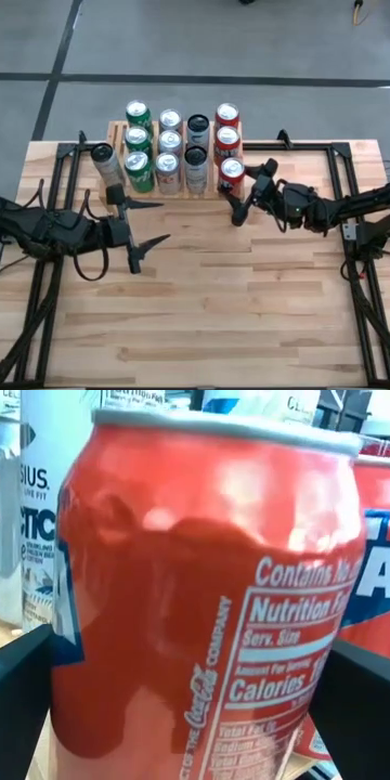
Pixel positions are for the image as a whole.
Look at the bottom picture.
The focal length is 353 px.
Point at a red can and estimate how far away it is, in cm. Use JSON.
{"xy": [205, 608], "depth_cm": 5.7}
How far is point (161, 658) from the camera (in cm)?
6.2
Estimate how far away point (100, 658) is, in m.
0.067
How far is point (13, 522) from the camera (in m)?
0.190
